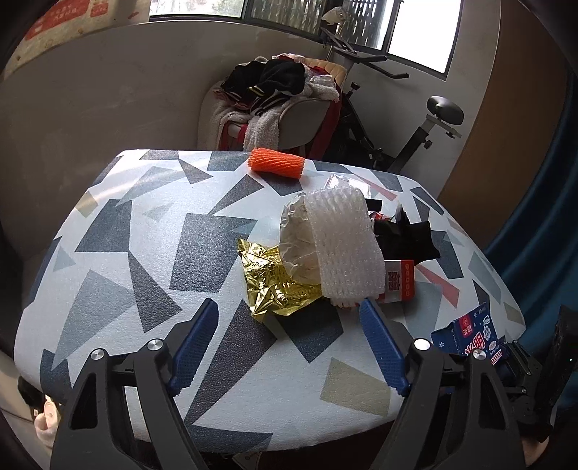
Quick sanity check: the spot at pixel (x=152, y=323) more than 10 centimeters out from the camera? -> Yes
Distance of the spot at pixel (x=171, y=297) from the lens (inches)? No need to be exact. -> The spot at pixel (x=171, y=297) sits about 9 inches away.
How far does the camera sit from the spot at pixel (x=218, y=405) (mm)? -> Somewhere near 161 millimeters.
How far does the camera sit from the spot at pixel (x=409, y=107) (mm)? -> The depth is 1005 millimeters.
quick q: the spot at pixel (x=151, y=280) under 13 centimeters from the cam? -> No
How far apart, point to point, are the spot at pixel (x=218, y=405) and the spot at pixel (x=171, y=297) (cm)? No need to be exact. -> I'd say 14 centimeters.
